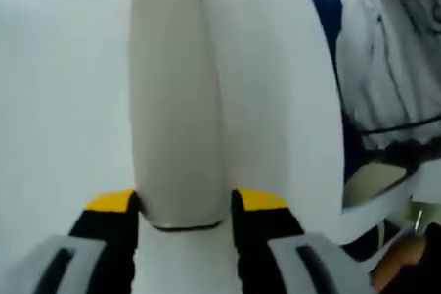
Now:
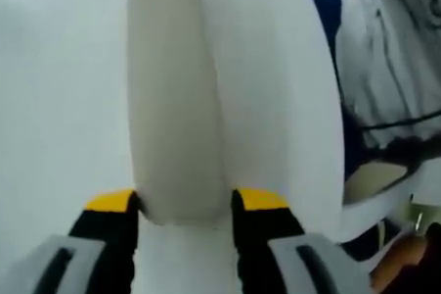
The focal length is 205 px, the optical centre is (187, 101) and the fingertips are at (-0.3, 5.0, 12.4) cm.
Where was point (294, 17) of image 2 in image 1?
[296, 24]
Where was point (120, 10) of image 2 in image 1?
[121, 16]
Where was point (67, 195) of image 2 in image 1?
[68, 196]
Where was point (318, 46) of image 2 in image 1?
[318, 51]
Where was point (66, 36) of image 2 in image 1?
[66, 43]
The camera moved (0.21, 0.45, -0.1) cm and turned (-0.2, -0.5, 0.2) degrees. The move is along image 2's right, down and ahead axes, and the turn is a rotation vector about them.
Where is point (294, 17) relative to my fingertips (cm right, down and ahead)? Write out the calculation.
Same point in image 1: (296, 24)
Lens distortion: too large to triangulate
Depth by eye ~ 16.2 cm
Right of the camera ~ 10.2 cm
Down from the camera ~ -8.0 cm
From the fingertips = (right, down, depth) - fingertips = (10.2, -8.0, 16.2) - (-0.3, 5.0, 12.4) = (10.5, -13.0, 3.8) cm
Would closing now pinch that exact spot? no
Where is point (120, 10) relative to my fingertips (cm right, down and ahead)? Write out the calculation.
Same point in image 1: (121, 16)
Lens distortion: too large to triangulate
Depth by eye ~ 17.2 cm
Right of the camera ~ -6.2 cm
Down from the camera ~ -8.6 cm
From the fingertips = (right, down, depth) - fingertips = (-6.2, -8.6, 17.2) - (-0.3, 5.0, 12.4) = (-5.9, -13.6, 4.8) cm
Would closing now pinch that exact spot? no
